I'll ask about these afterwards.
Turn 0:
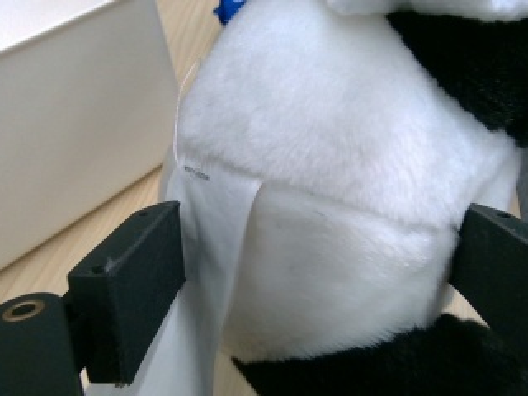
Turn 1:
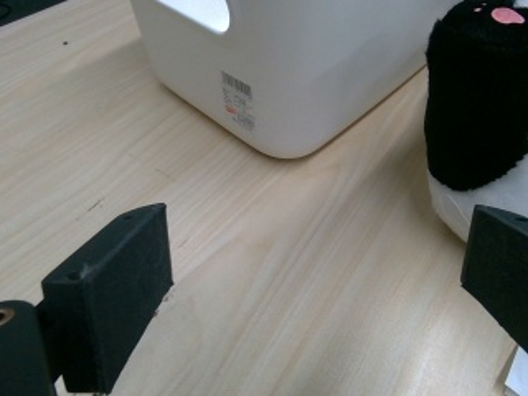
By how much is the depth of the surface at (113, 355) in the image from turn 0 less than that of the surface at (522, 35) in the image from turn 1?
62 mm
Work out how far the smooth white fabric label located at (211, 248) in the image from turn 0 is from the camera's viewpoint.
105 mm
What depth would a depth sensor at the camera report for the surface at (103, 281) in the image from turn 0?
65 mm
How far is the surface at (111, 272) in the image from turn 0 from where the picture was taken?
66 mm
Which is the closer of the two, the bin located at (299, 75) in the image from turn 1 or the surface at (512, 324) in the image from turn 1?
the surface at (512, 324) in the image from turn 1
